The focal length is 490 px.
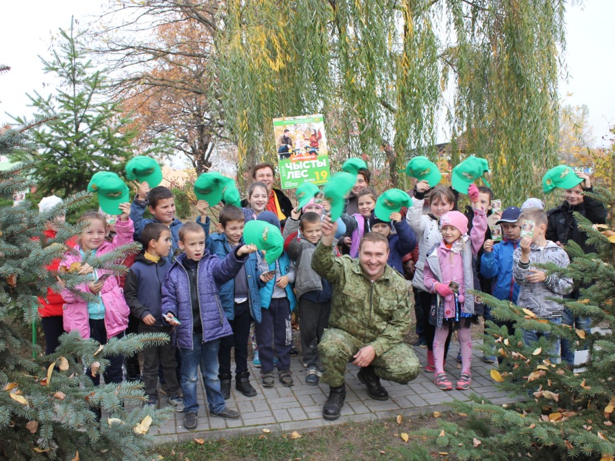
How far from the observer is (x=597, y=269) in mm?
2635

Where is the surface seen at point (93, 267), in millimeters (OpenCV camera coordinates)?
(-1071, 186, 2441)

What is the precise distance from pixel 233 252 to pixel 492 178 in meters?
4.84

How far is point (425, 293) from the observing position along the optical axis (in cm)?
509

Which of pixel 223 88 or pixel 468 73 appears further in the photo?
pixel 468 73

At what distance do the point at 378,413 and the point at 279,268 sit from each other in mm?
1596

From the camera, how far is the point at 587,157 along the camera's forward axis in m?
11.1

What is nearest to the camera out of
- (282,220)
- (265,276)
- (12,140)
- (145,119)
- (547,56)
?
(12,140)

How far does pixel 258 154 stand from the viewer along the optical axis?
6.47 metres

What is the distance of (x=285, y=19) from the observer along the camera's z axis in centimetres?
646

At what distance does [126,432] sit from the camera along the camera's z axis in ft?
7.94

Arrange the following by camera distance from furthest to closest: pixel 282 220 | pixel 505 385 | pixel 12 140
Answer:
pixel 282 220, pixel 505 385, pixel 12 140

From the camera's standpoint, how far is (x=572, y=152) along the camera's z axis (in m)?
11.3

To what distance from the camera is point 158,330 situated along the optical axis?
411cm

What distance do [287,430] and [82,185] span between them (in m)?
4.16

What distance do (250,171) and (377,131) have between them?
1783mm

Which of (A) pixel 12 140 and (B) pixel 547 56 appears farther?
(B) pixel 547 56

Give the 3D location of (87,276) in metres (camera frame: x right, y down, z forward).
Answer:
(-1.15, 0.24, 2.54)

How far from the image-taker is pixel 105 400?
2.29 metres

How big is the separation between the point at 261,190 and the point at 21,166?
9.33 ft

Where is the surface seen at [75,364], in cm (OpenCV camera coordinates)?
(-118, 69, 249)

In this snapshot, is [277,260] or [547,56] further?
[547,56]

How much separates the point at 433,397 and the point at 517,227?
74.5 inches
